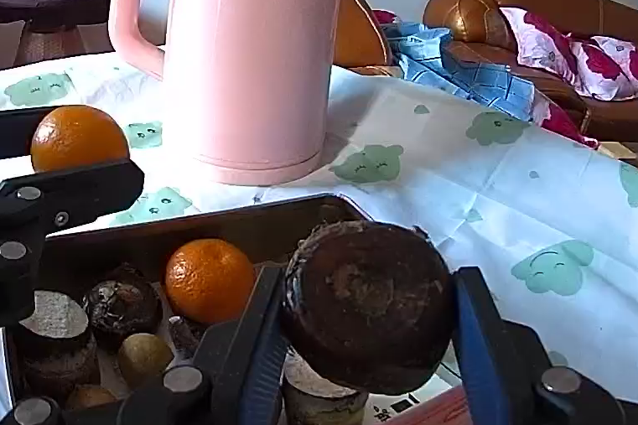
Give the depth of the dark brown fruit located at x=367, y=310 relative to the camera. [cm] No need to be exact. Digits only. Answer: 10
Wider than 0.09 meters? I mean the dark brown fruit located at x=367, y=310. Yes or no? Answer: no
